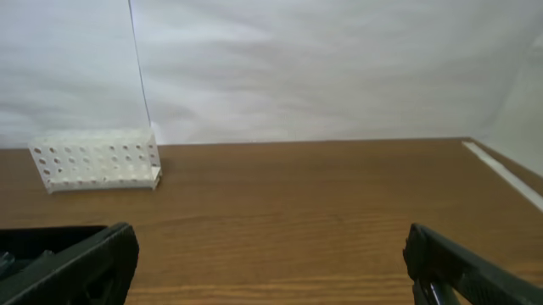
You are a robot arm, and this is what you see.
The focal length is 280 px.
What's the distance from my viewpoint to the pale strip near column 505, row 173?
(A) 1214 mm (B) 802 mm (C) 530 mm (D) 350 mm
C

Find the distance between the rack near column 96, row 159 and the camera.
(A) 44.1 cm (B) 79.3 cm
A

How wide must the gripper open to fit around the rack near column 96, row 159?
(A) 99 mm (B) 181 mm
A

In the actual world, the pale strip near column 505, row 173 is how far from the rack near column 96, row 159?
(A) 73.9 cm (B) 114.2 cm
A

